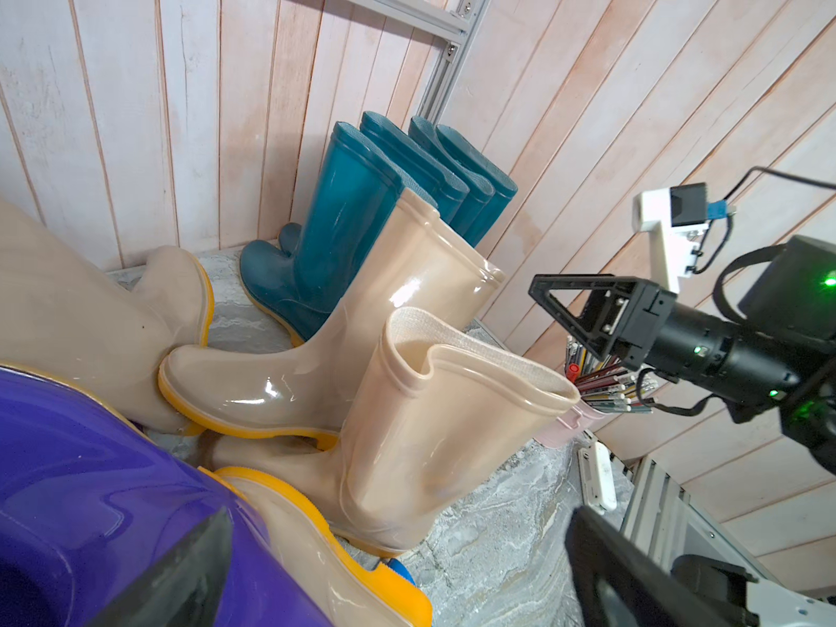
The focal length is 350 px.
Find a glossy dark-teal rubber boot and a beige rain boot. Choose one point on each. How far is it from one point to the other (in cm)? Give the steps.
Glossy dark-teal rubber boot: pixel (297, 286), depth ≈ 47.9 cm
Beige rain boot: pixel (255, 396), depth ≈ 31.8 cm
Difference across the image ≈ 10.8 cm
Depth difference = 47.9 - 31.8 = 16.1 cm
Distance = sqrt(difference across the image^2 + depth difference^2) = sqrt(10.8^2 + 16.1^2) = 19.4 cm
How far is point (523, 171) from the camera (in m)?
0.660
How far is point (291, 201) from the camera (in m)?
0.645
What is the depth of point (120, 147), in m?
0.422
